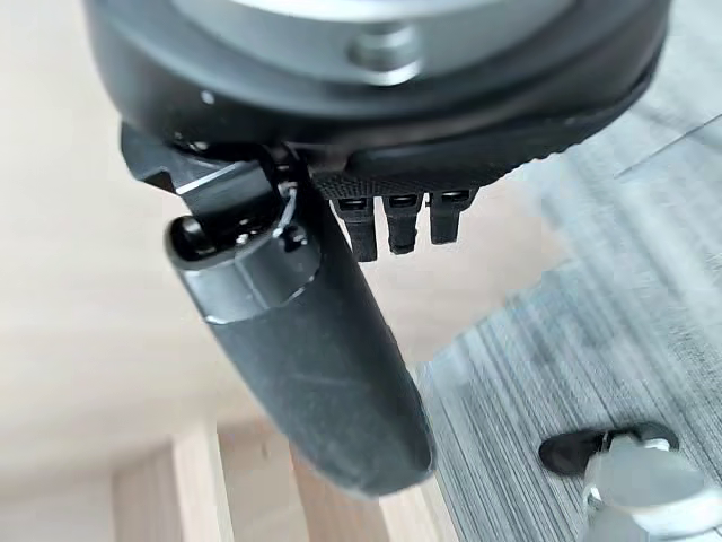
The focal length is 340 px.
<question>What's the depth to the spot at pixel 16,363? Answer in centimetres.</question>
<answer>22.0 cm</answer>
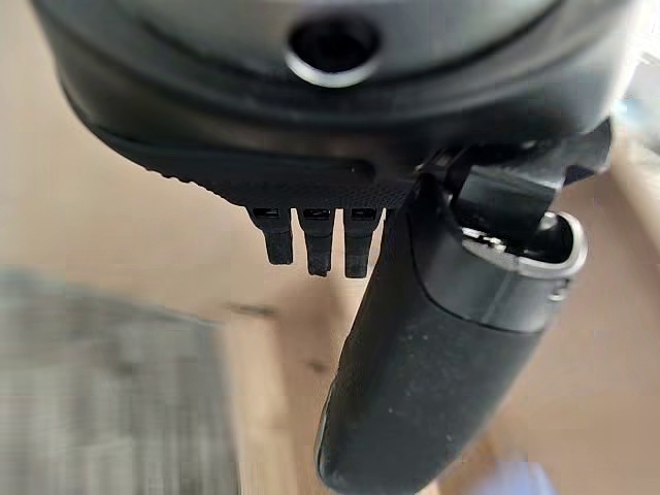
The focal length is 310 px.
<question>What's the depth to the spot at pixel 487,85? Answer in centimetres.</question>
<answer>4.6 cm</answer>
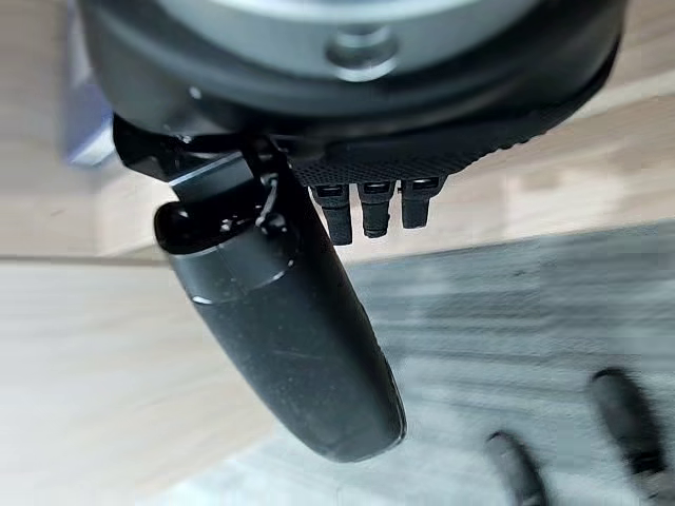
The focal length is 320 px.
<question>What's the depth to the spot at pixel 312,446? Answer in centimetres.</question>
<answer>8.6 cm</answer>
